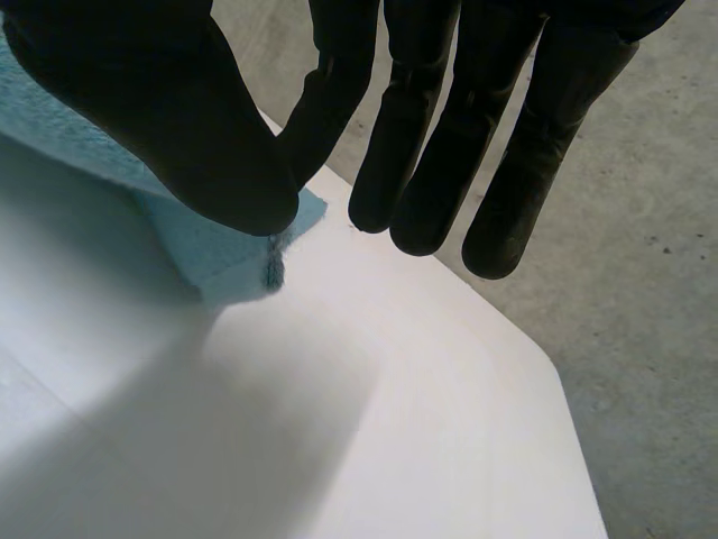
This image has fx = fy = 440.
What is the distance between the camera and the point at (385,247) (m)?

0.561 m

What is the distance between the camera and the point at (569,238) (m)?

0.607 m

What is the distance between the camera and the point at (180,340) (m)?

0.220 m

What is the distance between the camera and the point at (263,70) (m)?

0.666 m

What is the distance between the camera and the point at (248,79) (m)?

0.677 m

